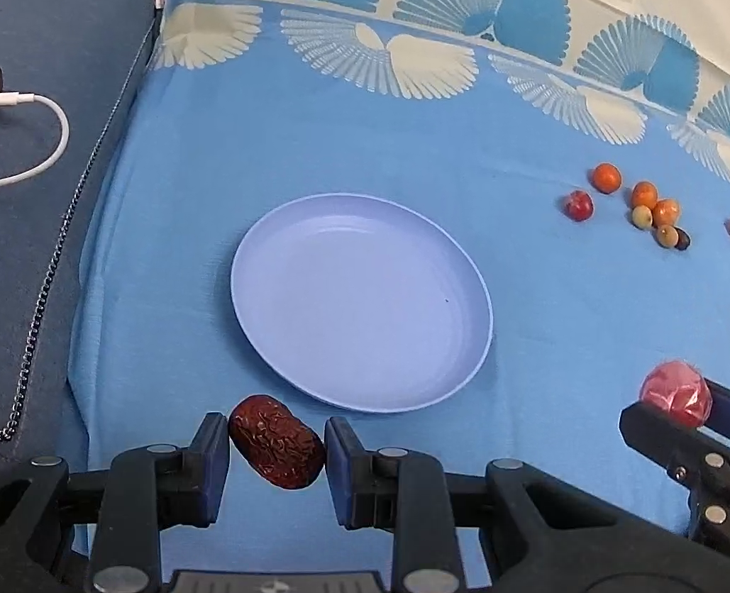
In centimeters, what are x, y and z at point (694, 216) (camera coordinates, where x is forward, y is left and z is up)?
(60.7, -45.2, 10.5)

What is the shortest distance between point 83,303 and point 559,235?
17.22 inches

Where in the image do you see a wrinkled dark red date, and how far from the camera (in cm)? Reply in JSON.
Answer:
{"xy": [277, 450], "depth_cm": 13.3}

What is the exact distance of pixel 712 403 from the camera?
17.8 centimetres

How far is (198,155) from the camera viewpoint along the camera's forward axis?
0.460 m

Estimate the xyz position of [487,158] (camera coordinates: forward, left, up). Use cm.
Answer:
(55.9, -13.8, 15.0)

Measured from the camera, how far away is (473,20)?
66.0cm

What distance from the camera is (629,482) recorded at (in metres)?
0.363

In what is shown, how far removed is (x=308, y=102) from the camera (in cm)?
55.1

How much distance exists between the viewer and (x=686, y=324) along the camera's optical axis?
0.483m

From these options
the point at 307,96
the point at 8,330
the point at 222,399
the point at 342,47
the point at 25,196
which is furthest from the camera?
the point at 342,47

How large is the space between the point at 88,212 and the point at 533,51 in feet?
2.140

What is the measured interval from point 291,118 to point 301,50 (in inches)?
5.69

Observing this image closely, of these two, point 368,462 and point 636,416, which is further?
point 636,416

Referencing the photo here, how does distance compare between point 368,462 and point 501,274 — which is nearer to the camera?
point 368,462

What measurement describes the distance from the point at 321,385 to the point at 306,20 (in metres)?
0.508

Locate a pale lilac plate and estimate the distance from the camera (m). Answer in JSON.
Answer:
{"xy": [362, 312], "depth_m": 0.395}

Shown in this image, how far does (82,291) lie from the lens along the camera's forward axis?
326 millimetres

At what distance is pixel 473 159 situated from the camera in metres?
0.552
